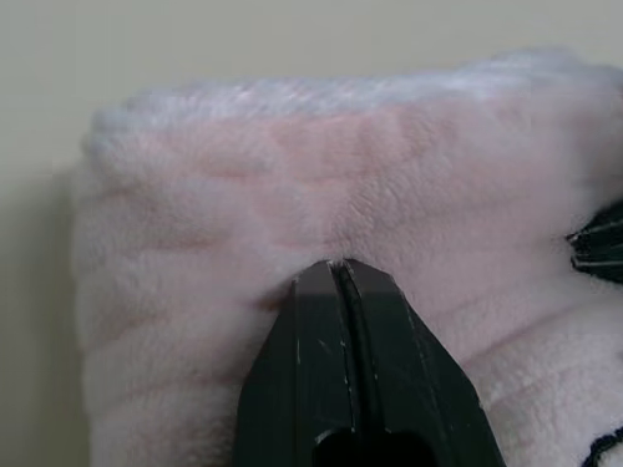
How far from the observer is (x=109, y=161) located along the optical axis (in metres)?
0.090

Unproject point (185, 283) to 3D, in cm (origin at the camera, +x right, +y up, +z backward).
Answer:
(-2.2, -0.9, -8.5)

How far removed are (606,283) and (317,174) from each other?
7.4 cm

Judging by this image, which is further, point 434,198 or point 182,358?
point 434,198

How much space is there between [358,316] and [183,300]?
3.0cm

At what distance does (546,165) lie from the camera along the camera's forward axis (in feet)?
0.417

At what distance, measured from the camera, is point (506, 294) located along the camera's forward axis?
0.353 ft

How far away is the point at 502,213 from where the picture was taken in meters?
0.116

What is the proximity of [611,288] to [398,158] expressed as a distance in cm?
6.0

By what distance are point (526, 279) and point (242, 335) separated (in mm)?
67

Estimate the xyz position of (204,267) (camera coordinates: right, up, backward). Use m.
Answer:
(-0.019, -0.006, -0.087)

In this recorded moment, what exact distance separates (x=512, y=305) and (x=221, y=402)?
6.6 cm

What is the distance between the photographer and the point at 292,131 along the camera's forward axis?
0.104 metres

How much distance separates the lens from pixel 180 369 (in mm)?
77

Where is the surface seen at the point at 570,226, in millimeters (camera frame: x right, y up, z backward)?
(64, 2, -124)

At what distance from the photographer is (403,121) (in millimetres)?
112

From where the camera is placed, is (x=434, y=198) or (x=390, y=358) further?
(x=434, y=198)

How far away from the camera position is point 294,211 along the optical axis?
0.100 m

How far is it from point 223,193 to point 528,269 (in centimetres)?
7.1

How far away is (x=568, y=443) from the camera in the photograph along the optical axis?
8.0 centimetres

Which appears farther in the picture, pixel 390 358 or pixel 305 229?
pixel 305 229
